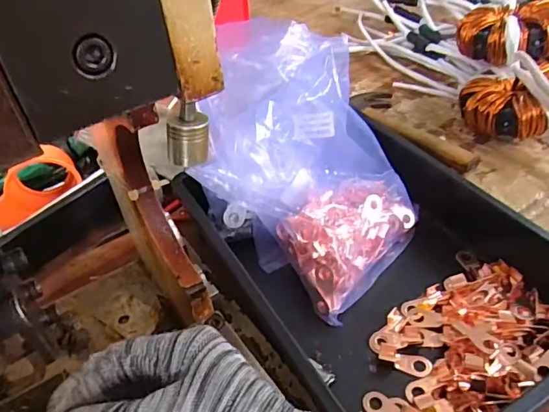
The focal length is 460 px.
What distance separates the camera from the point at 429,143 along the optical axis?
1.874 ft

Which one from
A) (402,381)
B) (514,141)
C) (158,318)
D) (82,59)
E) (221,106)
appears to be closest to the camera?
(82,59)

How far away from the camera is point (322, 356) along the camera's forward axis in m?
0.39

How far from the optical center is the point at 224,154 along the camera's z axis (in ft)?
1.47

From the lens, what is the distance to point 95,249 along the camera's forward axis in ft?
1.71

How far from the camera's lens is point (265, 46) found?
0.49 m

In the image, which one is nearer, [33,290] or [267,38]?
[33,290]

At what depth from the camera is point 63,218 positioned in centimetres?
52.7

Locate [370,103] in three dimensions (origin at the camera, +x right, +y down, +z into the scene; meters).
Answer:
(0.141, -0.150, 0.677)

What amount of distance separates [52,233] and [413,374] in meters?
0.40

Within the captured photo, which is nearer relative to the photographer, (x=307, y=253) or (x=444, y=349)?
(x=444, y=349)

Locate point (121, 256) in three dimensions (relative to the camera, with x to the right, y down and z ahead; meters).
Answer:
(-0.171, 0.056, 0.520)

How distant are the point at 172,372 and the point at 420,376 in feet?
0.73

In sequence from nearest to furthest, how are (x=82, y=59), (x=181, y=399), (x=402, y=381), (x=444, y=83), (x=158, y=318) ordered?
(x=82, y=59)
(x=181, y=399)
(x=402, y=381)
(x=158, y=318)
(x=444, y=83)

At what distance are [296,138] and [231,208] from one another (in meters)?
0.10

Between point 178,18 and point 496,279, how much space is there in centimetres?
38.2

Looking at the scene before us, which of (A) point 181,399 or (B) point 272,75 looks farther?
(B) point 272,75

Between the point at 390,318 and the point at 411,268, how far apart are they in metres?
0.13

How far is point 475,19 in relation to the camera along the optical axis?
2.097 feet

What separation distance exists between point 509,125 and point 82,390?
544 mm

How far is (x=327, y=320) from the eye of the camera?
16.20 inches

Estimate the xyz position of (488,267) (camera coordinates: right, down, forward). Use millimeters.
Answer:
(202, 58, 438)

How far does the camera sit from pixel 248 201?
452mm
